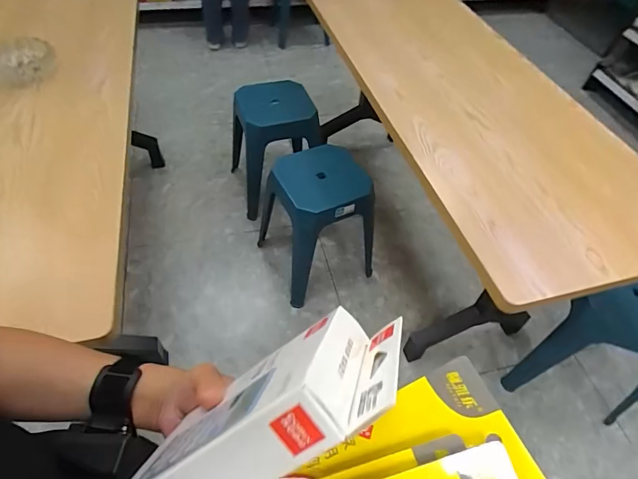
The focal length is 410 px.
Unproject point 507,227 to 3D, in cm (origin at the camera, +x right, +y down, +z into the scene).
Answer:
(43.8, -2.8, 94.3)

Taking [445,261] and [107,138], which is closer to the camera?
[107,138]

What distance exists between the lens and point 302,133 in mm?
1565

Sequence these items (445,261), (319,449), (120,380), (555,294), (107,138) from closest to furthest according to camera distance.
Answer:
(319,449)
(120,380)
(555,294)
(107,138)
(445,261)

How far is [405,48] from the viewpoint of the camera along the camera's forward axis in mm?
1360

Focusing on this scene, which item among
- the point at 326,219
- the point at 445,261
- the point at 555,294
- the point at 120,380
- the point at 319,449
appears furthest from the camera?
the point at 445,261

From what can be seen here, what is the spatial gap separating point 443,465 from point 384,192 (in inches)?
71.38

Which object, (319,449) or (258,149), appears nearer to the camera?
(319,449)

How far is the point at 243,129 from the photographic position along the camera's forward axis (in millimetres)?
1596

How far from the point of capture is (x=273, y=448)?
0.634 ft

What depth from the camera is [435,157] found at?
3.276 feet

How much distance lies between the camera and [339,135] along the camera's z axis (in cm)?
231.6

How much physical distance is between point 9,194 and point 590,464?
1.823m

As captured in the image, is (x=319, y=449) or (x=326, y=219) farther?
(x=326, y=219)

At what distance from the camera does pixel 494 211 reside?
0.964 meters

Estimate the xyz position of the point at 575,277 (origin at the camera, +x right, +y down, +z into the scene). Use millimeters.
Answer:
(503, 74, 796)

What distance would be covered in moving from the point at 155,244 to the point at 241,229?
0.356m

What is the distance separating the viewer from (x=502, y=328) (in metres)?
1.518

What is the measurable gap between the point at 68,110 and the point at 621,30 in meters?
2.680

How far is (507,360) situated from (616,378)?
340mm

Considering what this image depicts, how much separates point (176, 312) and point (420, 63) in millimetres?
1263

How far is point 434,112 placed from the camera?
1452 millimetres

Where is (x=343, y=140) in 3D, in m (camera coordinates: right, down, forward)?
(0.141, -0.573, 2.346)
